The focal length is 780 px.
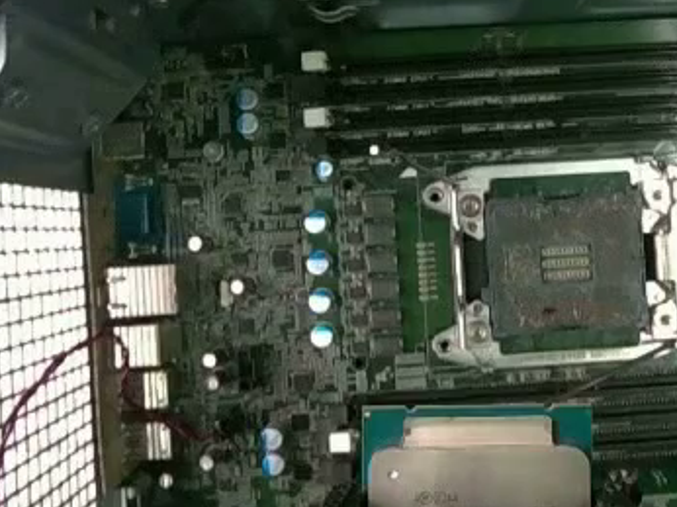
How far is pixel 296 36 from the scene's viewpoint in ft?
0.96

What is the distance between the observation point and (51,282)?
0.24 metres

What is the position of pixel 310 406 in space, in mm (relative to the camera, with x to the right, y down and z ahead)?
(-10, 57, 296)

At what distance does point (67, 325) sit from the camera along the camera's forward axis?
0.25 m

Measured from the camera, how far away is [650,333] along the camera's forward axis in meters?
0.28

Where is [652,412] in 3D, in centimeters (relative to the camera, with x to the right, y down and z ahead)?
(11.7, 5.9, 28.1)

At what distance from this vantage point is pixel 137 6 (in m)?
0.23

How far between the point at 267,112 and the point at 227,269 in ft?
0.20

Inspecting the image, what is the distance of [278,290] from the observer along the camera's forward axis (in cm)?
29.6

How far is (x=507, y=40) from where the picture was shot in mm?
286

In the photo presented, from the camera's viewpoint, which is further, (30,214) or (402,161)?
(402,161)

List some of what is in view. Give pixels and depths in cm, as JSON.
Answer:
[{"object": "socket", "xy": [562, 257], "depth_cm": 28.3}]

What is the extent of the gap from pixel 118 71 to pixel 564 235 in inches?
6.44

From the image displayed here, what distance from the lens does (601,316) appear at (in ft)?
0.92

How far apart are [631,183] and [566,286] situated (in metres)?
0.05

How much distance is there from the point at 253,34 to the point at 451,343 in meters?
0.14

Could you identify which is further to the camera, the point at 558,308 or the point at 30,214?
the point at 558,308

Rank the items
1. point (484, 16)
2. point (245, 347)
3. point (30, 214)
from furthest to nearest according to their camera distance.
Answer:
1. point (245, 347)
2. point (484, 16)
3. point (30, 214)
